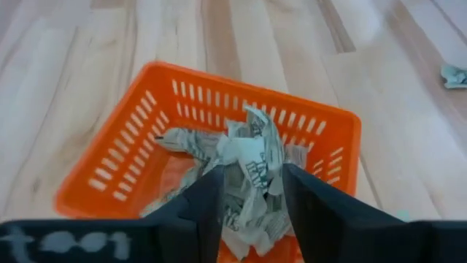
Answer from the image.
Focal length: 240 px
- Up or down in image to aim the fingers at the orange bin at <177, 97>: Up
- required lateral move for the orange bin at <177, 97>: Left
- remaining stroke from the jaw tips to the orange bin at <177, 97>: 91 mm
